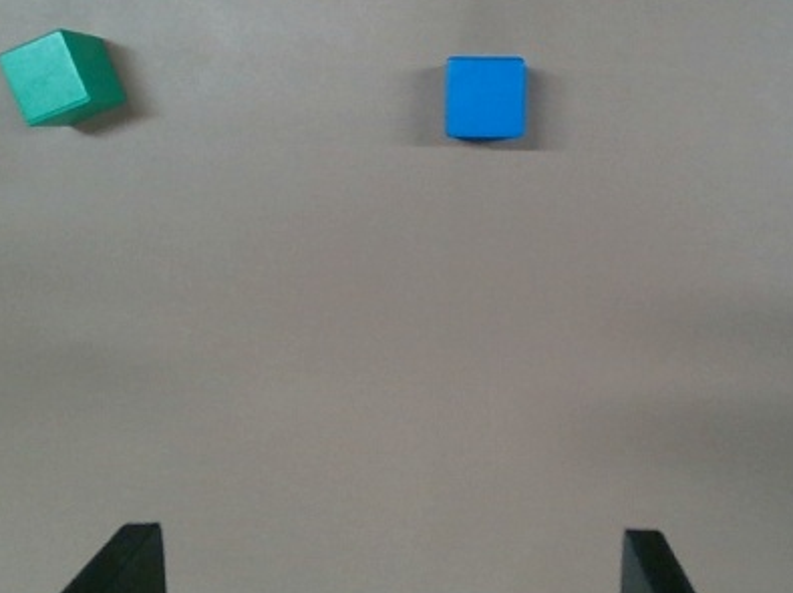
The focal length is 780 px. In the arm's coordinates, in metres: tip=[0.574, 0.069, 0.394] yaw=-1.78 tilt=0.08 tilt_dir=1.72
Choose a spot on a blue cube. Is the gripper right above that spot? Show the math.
Blue cube: at (482, 85)
Where the gripper would land: (475, 267)
Offset right in the picture ~ 0.007 m
Offset up in the picture ~ 0.123 m
Picture right, in the arm's axes = (cos(yaw), sin(yaw)) = (cos(-1.78), sin(-1.78)) = (-0.208, -0.978)
Picture up, in the arm's axes = (-sin(yaw), cos(yaw)) = (0.978, -0.208)
Move = offset right * picture right + offset up * picture up = 0.007 * (-0.208, -0.978) + 0.123 * (0.978, -0.208) = (0.119, -0.032) m
Goal = tip + move = (0.574, 0.069) + (0.119, -0.032) = (0.693, 0.037) m
Distance to move = sqrt(0.119**2 + (-0.032)**2) = 0.123 m
Lined up (within 0.02 m)? 0.123 >= 0.02, so no
